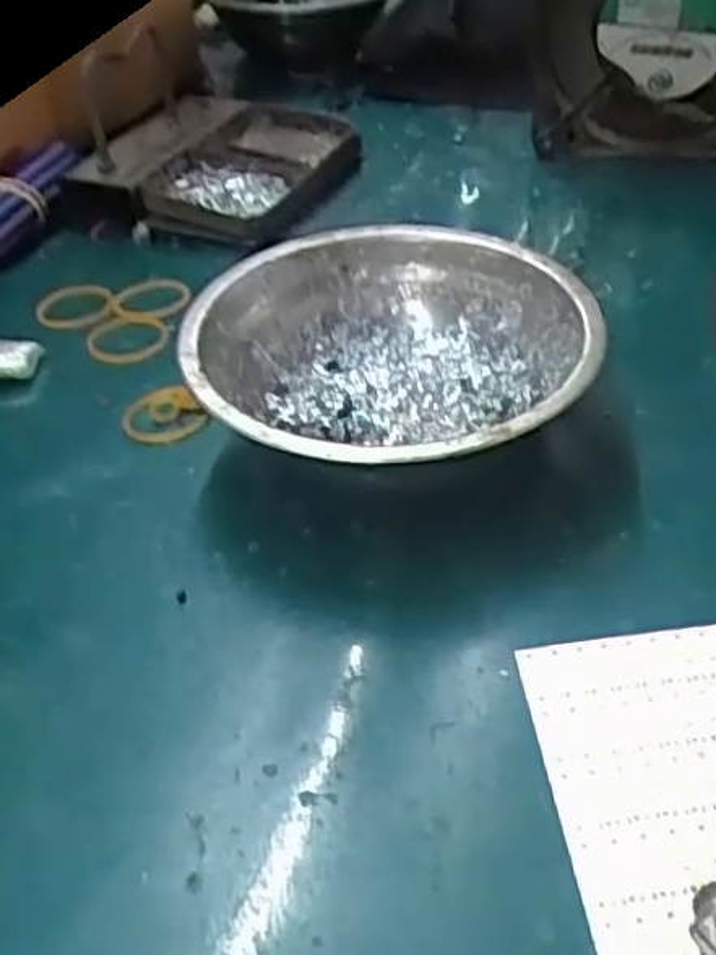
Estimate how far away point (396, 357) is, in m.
0.29
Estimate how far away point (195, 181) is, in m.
0.45
